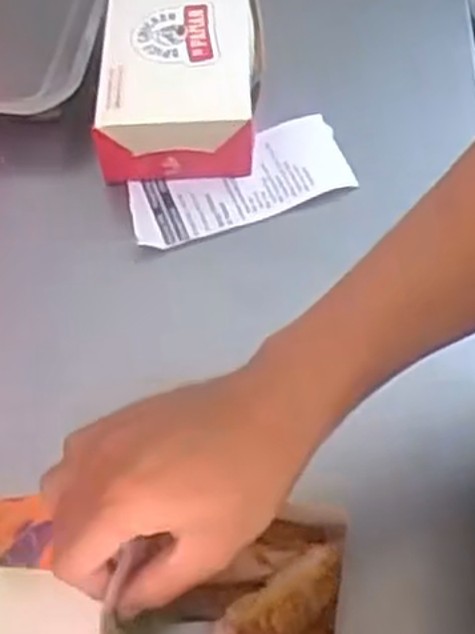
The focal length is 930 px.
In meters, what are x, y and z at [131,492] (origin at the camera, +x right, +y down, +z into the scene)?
(-0.044, 0.071, 0.399)

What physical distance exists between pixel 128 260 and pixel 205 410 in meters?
0.241

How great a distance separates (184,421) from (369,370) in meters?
0.086

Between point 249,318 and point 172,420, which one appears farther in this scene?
point 249,318

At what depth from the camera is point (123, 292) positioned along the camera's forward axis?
63.7 cm

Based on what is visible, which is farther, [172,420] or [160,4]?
[160,4]

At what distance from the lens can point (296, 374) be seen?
42.5 centimetres

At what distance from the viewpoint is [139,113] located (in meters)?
0.632

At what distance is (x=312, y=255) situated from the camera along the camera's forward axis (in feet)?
2.122

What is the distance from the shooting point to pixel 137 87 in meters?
0.639

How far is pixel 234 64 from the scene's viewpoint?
0.657 meters

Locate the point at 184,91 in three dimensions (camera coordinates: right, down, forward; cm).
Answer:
(-3.8, -15.9, 64.2)

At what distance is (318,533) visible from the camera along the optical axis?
0.505 metres

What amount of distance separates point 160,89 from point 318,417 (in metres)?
0.311

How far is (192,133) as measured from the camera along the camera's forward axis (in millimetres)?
637

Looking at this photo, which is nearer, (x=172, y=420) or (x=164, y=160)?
(x=172, y=420)

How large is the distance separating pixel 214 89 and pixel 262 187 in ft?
0.261

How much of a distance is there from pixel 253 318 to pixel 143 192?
12.7cm

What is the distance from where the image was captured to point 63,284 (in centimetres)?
63.4

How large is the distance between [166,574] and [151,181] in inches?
12.93

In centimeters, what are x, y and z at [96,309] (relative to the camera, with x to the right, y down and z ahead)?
(-9.6, -0.6, 63.5)
